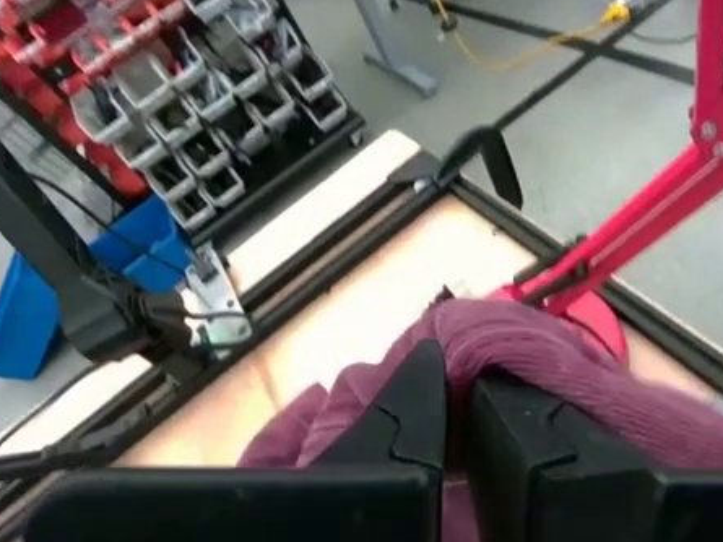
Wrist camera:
Input: depth from camera for the point at [207, 448]
In feet, please. Digits only.
Output: 1.9
Input: What's the range from the camera to the point at [444, 65], in feet? Digits only.
Output: 8.5
Input: Can you see whether the point at [286, 171] or the point at [649, 86] is farther from the camera?
Output: point at [286, 171]
Input: The point at [161, 250] or the point at [614, 176], which one's closer?
Output: point at [614, 176]
Input: How distant is the point at [207, 448] from the point at [614, 176], in feet? Digits only.
Output: 5.1
Input: Compute the depth of the point at [132, 116] in camera coordinates. In feet, please. Digits only.
Output: 6.7
Input: If I drew a straight line from the point at [132, 116] to the point at [444, 65], how long would it be, in feet? Digits only.
Output: 4.8
